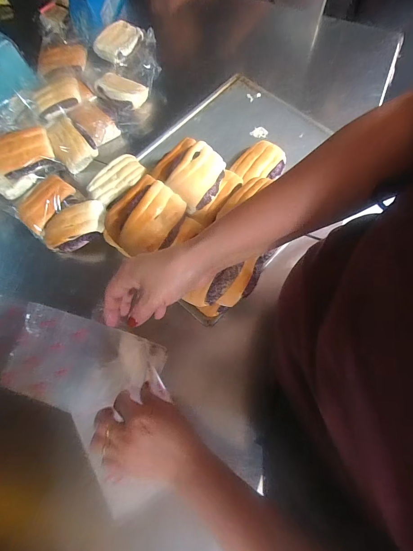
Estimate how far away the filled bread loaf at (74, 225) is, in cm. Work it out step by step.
Edge pixels: (43, 236), (104, 211)
True span ≈ 10.9 cm
Apparent span = √((104 - 43)² + (236 - 211)²) = 66 px
Focal length ≈ 290 px
Distance = focal length · true span / apparent span = 290 · 10.9 / 66 = 47.9 cm
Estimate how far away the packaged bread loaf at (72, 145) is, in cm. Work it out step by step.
Edge pixels: (50, 125), (87, 166)
True span ≈ 10.6 cm
Apparent span = √((87 - 50)² + (166 - 125)²) = 55 px
Distance = focal length · true span / apparent span = 290 · 10.6 / 55 = 55.9 cm
